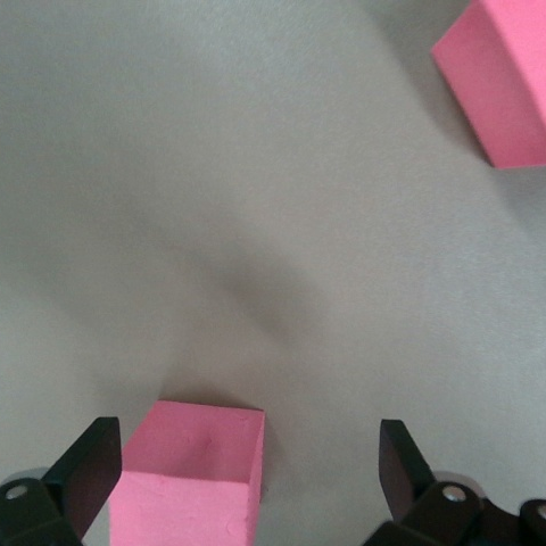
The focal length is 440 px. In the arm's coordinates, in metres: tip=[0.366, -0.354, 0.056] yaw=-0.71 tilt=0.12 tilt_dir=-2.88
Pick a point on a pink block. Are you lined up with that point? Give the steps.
Pink block: pixel (540, 73)
Going straight down, the gripper lands at: (266, 373)
Gap right in the picture ≈ 0.095 m
Gap up in the picture ≈ 0.127 m
Picture right, in the arm's axes = (cos(yaw), sin(yaw)) = (cos(-0.71), sin(-0.71)) = (0.758, -0.652)
Picture up, in the arm's axes = (-sin(yaw), cos(yaw)) = (0.652, 0.758)
Move = gap right · picture right + gap up · picture up = 0.095 · (0.758, -0.652) + 0.127 · (0.652, 0.758) = (0.155, 0.034) m
Target = tip + move = (0.366, -0.354) + (0.155, 0.034) = (0.521, -0.320) m
Length of the move = √(0.155² + 0.034²) = 0.159 m
Lined up (within 0.02 m)? 0.159 ≥ 0.02, so no
